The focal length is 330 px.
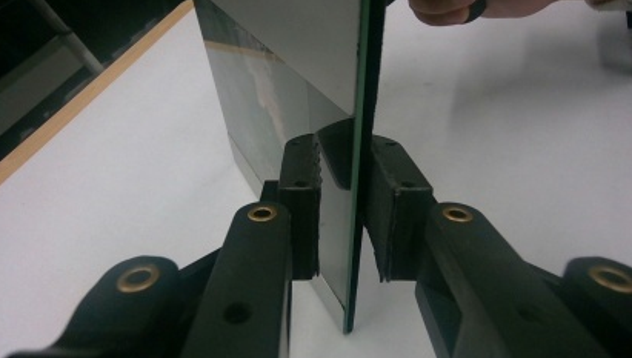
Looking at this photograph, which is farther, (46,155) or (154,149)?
(46,155)

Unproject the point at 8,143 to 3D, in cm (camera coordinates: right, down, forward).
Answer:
(-143.6, -16.5, 155.9)

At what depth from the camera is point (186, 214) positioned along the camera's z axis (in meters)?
0.25

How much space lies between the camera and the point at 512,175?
0.652ft

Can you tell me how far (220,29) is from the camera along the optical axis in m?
0.18

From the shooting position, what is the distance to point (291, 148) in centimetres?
10.3

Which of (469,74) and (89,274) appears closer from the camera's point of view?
(89,274)

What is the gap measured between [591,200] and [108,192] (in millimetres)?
343

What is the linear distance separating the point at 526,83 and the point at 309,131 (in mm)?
211

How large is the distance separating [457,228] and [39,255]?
313mm

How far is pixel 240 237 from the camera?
0.07 m

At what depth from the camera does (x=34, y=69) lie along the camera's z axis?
153.3cm

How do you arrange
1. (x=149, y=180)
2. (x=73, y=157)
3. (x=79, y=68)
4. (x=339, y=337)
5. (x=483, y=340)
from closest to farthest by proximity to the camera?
(x=483, y=340)
(x=339, y=337)
(x=149, y=180)
(x=73, y=157)
(x=79, y=68)

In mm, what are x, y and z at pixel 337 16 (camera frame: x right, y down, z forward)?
(5, -38, 77)

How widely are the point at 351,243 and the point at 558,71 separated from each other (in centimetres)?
23.3

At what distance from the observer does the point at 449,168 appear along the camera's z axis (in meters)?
0.21

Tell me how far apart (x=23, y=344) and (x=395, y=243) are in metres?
0.26

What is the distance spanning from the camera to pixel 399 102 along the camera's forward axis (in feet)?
0.86

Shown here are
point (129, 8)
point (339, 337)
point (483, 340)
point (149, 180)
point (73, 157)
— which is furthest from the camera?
point (129, 8)

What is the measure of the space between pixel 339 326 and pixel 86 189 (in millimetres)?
257

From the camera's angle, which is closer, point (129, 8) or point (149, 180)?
point (149, 180)

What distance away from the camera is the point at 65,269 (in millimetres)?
243

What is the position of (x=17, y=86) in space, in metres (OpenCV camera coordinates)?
(-1.320, -0.408, 1.476)
